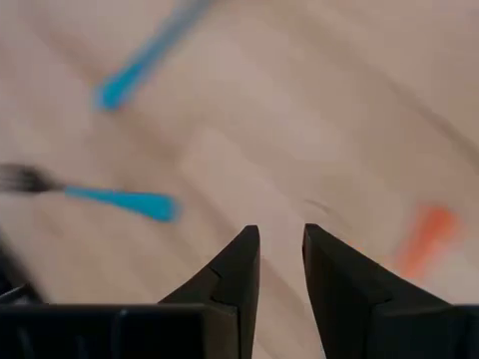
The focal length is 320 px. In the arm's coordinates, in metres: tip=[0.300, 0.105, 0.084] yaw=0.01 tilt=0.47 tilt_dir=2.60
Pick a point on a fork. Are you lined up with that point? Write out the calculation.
Fork: pixel (0, 178)
Where the gripper would land: (333, 195)
Error right in the image ≈ -0.310 m
Error up in the image ≈ -0.002 m
Image right, in the arm's axes = (cos(yaw), sin(yaw)) = (cos(0.01), sin(0.01)) = (1.000, 0.010)
Image up, in the arm's axes = (-sin(yaw), cos(yaw)) = (-0.010, 1.000)
Move = error right * image right + error up * image up = -0.310 * (1.000, 0.010) + (-0.002) * (-0.010, 1.000) = (-0.310, -0.005) m
New position = tip + move = (0.300, 0.105) + (-0.310, -0.005) = (-0.010, 0.100) m
Length of the move = sqrt((-0.310)^2 + (-0.005)^2) = 0.310 m
Lined up (within 0.02 m)? 0.310 >= 0.02, so no
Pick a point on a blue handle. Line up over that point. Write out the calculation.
Blue handle: pixel (155, 204)
Where the gripper would land: (333, 195)
Error right in the image ≈ -0.130 m
Error up in the image ≈ -0.015 m
Image right, in the arm's axes = (cos(yaw), sin(yaw)) = (cos(0.01), sin(0.01)) = (1.000, 0.010)
Image up, in the arm's axes = (-sin(yaw), cos(yaw)) = (-0.010, 1.000)
Move = error right * image right + error up * image up = -0.130 * (1.000, 0.010) + (-0.015) * (-0.010, 1.000) = (-0.130, -0.016) m
New position = tip + move = (0.300, 0.105) + (-0.130, -0.016) = (0.170, 0.089) m
Length of the move = sqrt((-0.130)^2 + (-0.016)^2) = 0.131 m
Lined up to begin with (within 0.02 m)? 0.131 >= 0.02, so no
